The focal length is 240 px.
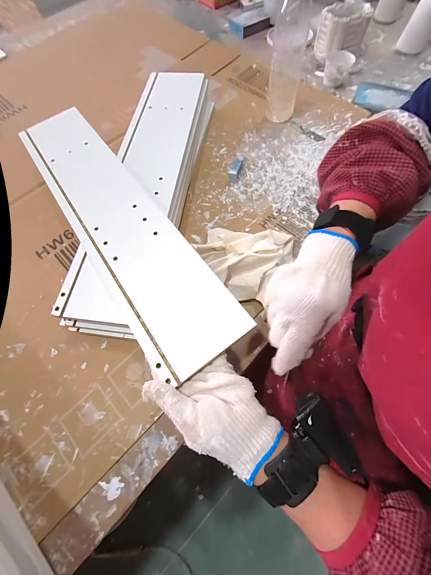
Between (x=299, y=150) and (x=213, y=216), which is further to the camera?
(x=299, y=150)

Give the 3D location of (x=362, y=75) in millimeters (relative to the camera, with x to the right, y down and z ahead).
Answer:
(368, -532, 598)

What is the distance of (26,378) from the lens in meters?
0.337

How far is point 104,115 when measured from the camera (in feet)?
1.816

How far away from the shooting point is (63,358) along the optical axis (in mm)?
346

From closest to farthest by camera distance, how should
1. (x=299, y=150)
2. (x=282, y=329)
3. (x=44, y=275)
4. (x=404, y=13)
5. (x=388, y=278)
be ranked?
(x=388, y=278) < (x=282, y=329) < (x=44, y=275) < (x=299, y=150) < (x=404, y=13)

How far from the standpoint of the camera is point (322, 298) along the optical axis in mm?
221

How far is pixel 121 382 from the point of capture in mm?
331

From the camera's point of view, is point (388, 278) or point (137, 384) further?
point (137, 384)

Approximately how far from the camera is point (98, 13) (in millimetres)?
769

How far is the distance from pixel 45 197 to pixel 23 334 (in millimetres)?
273

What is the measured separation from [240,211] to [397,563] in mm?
435

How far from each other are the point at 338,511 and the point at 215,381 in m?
0.142

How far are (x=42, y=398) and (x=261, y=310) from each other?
0.329m

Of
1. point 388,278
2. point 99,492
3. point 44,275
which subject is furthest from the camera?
point 44,275

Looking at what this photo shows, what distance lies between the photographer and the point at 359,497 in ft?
0.668

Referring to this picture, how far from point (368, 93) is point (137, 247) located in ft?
2.090

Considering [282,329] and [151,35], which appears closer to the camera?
[282,329]

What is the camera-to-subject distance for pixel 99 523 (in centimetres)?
27.7

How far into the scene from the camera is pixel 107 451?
29.9 cm

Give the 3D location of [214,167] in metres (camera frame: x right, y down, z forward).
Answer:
(-0.002, -0.246, 0.487)

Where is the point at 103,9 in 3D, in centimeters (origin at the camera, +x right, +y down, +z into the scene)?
(-35.8, -88.9, 76.4)

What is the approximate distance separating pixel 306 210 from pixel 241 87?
1.318ft
